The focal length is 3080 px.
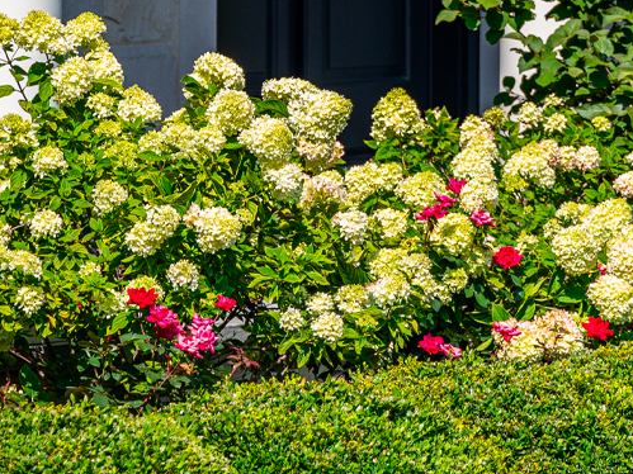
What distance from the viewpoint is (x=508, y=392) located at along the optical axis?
940cm

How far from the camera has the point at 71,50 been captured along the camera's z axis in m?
10.8

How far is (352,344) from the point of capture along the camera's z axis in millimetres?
10223

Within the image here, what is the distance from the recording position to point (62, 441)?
7939mm

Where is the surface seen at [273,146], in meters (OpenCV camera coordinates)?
(-0.14, -0.30, 10.22)

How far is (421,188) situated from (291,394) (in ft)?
6.11

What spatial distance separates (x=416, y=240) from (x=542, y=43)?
2559mm

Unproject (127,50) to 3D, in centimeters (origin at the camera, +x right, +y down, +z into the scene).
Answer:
(-92, -91, 1505)

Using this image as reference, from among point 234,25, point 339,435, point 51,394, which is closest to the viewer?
point 339,435

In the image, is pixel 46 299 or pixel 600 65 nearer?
pixel 46 299

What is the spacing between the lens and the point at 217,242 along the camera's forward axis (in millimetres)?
9821

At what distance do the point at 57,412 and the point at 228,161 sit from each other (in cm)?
228

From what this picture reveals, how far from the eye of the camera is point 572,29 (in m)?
12.8

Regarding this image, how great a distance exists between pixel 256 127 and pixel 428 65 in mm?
7681

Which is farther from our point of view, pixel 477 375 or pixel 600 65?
pixel 600 65

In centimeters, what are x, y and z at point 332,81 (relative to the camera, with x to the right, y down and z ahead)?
(9, -88, 1749)

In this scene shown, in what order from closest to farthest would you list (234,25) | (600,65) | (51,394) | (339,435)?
(339,435), (51,394), (600,65), (234,25)

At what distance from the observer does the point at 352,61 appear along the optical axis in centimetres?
1747

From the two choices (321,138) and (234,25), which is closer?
(321,138)

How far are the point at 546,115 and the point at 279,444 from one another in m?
4.22

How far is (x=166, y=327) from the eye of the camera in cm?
983

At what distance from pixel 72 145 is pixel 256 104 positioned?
82cm

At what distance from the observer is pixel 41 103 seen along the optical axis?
10.7m
